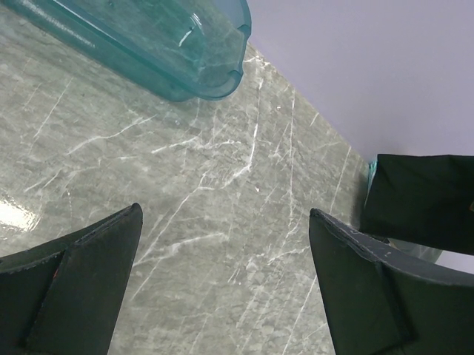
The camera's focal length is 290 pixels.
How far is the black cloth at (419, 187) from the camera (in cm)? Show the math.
Physical size ≈ 18.7 cm
Opposite edges: (416, 243), (421, 157)
Size in pixels = √((421 - 416)² + (243 - 157)²) = 86 px
Depth = focal length × physical size / size in pixels = 290 × 18.7 / 86 = 63.1 cm
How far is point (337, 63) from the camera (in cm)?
57.7
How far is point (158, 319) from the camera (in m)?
0.344
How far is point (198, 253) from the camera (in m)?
0.400
